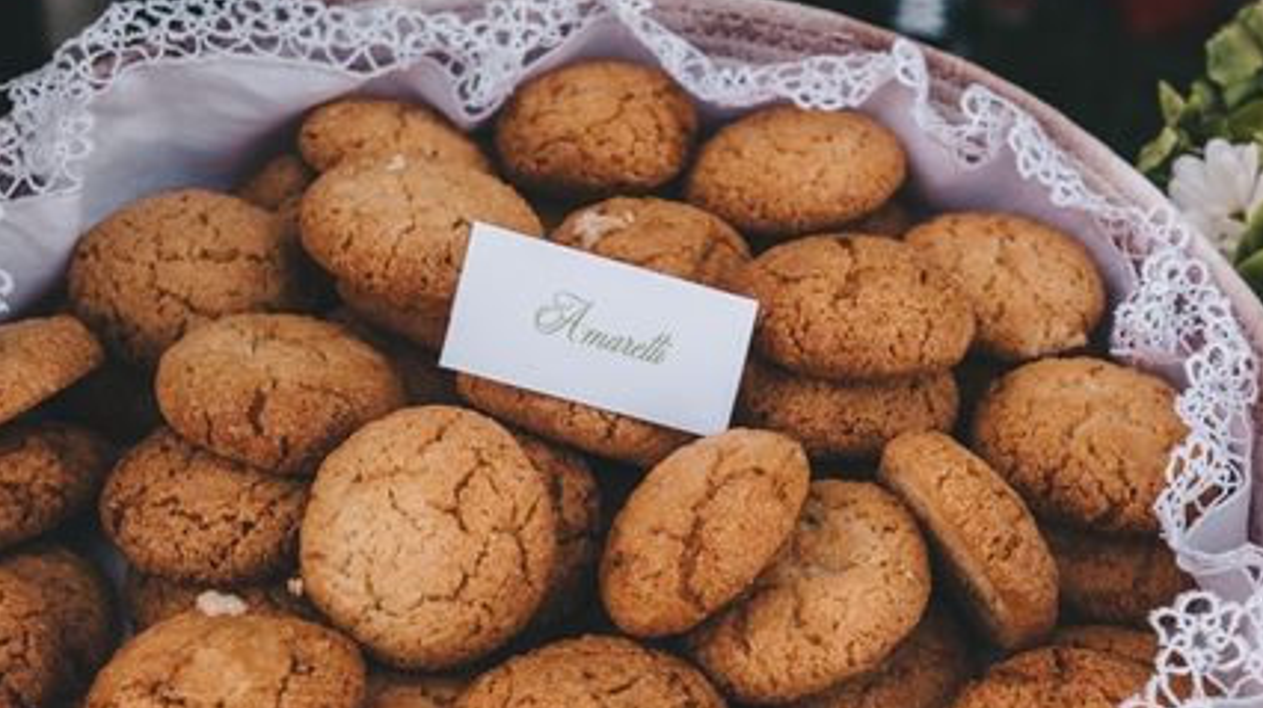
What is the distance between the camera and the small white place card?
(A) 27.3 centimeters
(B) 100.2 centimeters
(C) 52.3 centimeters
(C) 52.3 centimeters
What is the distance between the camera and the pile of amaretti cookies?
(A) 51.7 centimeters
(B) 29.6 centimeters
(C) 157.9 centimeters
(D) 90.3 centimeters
(A) 51.7 centimeters
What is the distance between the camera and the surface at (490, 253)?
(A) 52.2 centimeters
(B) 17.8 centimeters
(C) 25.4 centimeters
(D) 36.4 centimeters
(A) 52.2 centimeters
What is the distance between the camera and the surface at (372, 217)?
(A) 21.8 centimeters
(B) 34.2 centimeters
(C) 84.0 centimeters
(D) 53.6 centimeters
(D) 53.6 centimeters
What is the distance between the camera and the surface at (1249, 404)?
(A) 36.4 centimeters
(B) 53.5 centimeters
(B) 53.5 centimeters
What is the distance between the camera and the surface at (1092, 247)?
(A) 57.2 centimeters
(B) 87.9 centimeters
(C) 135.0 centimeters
(A) 57.2 centimeters
